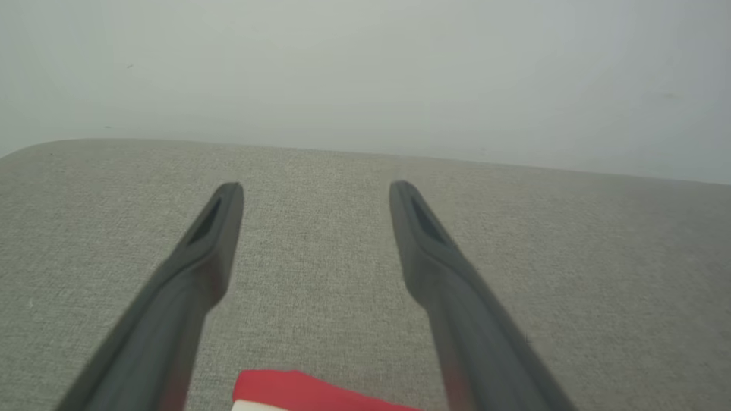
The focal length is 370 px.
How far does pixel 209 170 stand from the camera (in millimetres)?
381

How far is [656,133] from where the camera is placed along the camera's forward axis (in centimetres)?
64.3

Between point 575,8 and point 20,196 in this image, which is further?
point 575,8

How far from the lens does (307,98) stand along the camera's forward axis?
1.900ft

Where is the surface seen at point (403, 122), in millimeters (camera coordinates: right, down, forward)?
(62, -138, 610)

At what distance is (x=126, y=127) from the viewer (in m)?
0.600

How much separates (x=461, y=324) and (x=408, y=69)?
54.5 centimetres

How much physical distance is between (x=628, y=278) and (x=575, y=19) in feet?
1.332

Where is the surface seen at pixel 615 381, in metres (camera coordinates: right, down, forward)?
(0.148, 0.104, 0.240)

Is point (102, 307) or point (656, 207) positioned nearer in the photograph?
point (102, 307)

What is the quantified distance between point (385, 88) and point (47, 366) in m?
0.514

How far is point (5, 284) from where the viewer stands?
232 millimetres

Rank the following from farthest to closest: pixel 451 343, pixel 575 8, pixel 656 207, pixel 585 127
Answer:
pixel 585 127, pixel 575 8, pixel 656 207, pixel 451 343

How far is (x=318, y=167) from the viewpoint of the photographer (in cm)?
41.8

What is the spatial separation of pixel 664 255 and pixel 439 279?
361mm

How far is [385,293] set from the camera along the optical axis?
10.66 inches

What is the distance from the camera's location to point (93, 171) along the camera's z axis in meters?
0.360

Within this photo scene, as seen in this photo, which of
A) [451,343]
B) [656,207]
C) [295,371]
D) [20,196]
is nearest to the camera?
[451,343]

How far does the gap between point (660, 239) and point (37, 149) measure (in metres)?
0.678

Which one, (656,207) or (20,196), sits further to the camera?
(656,207)

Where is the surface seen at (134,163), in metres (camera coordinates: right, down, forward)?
(-0.252, -0.045, 0.381)

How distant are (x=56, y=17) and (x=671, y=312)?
0.811 meters

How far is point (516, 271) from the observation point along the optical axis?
0.304m
